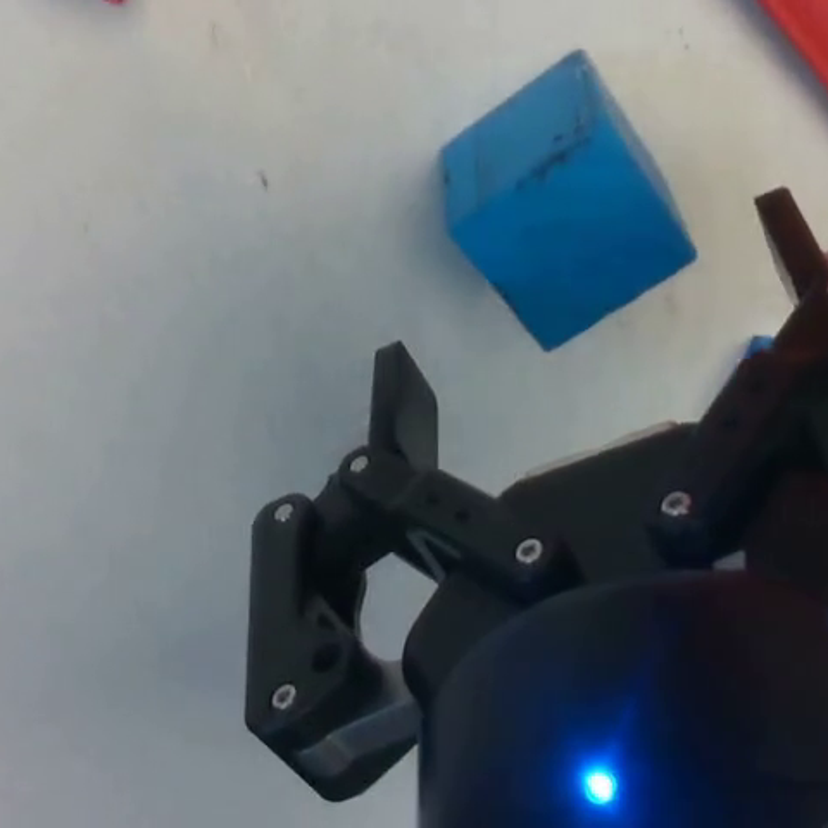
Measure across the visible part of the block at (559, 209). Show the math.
Real size ≈ 6.6 cm
Edges: (495, 109), (620, 305)
Apparent size = √((620 - 495)² + (305 - 109)²) = 232 px
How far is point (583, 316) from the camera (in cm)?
28.6
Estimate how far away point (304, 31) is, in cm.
28.8
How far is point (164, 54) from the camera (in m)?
0.291
